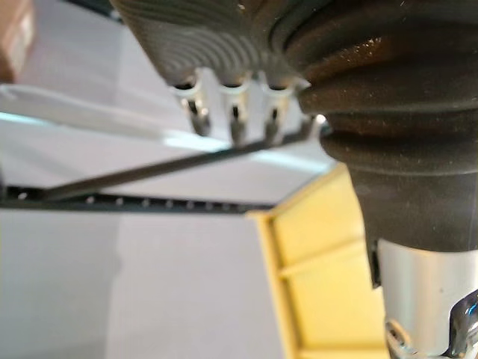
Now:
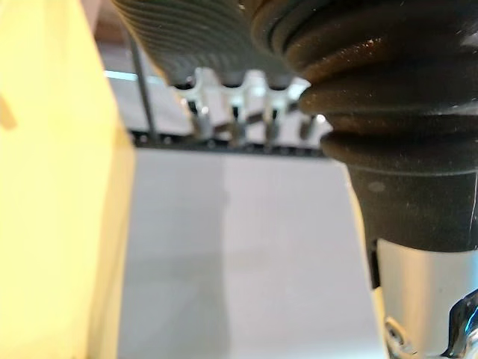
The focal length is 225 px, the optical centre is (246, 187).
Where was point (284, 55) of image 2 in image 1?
on the gripper
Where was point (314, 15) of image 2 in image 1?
on the gripper
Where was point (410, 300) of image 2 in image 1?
on the gripper
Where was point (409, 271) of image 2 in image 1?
on the gripper
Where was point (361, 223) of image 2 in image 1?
on the gripper
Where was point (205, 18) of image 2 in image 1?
on the gripper
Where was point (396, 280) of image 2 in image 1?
on the gripper
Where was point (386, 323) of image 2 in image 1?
on the gripper
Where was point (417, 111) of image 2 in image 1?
on the gripper
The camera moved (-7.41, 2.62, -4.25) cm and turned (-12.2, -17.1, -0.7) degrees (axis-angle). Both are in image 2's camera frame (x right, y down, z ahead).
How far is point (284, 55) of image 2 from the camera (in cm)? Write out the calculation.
Same point in image 1: it moves with the camera, so can't triangulate
Estimated depth ≈ 6.9 cm
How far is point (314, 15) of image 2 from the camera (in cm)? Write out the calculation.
Same point in image 1: it moves with the camera, so can't triangulate
Estimated depth ≈ 5.4 cm
